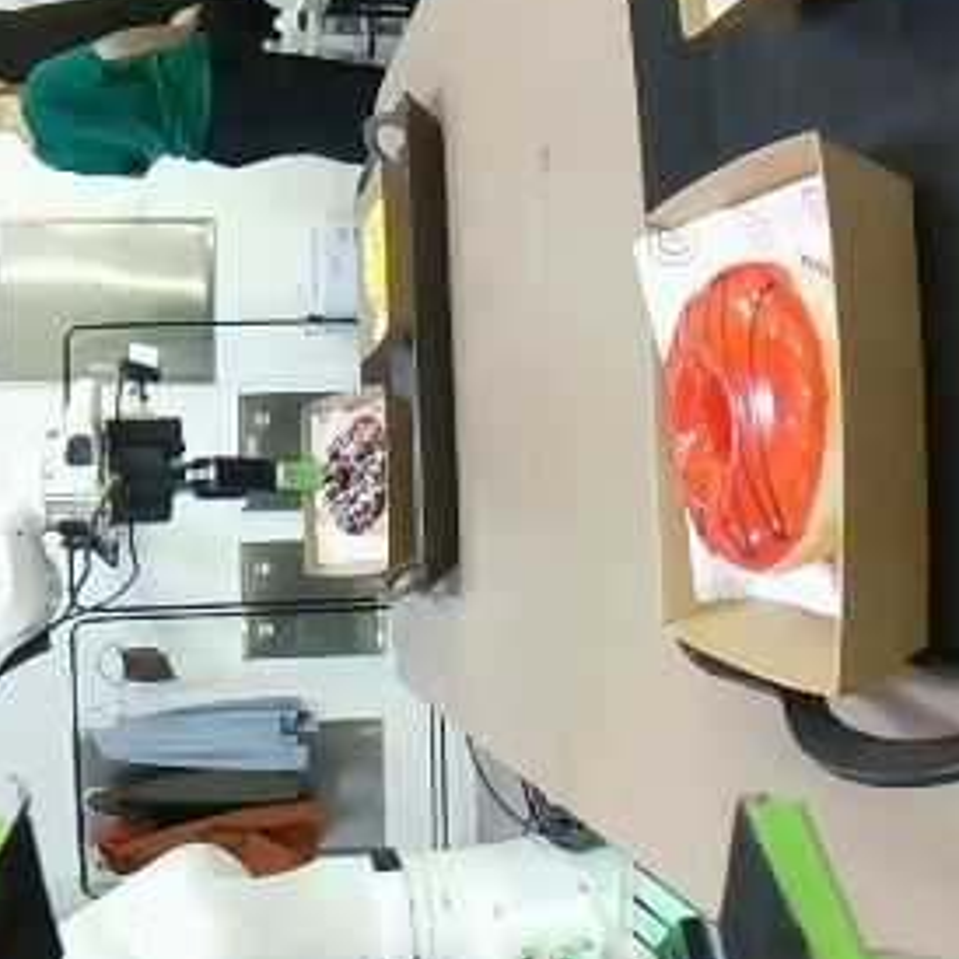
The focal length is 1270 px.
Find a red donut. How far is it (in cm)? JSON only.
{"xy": [754, 414], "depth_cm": 34.2}
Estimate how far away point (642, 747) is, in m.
0.542
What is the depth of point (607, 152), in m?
0.563
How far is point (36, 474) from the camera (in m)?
1.010
